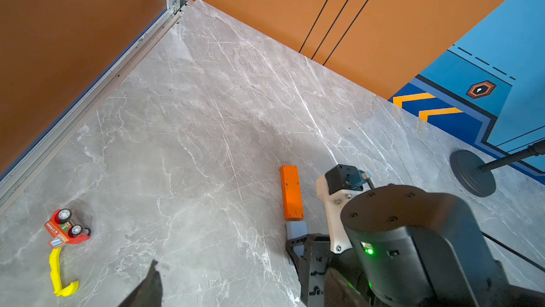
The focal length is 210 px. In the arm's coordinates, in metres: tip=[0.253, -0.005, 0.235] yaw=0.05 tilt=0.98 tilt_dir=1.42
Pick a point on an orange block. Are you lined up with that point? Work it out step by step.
Orange block: at (290, 180)
Going straight down, the gripper lands at: (198, 281)
Error right in the image ≈ 0.142 m
Error up in the image ≈ 0.144 m
Image right, in the arm's axes = (cos(yaw), sin(yaw)) = (cos(0.05), sin(0.05)) = (0.999, 0.050)
Image up, in the arm's axes = (-sin(yaw), cos(yaw)) = (-0.050, 0.999)
Move = error right × image right + error up × image up = 0.142 × (0.999, 0.050) + 0.144 × (-0.050, 0.999) = (0.135, 0.151) m
New position = tip + move = (0.253, -0.005) + (0.135, 0.151) = (0.388, 0.146) m
Length of the move = √(0.135² + 0.151²) = 0.203 m
Lined up (within 0.02 m)? 0.203 ≥ 0.02, so no
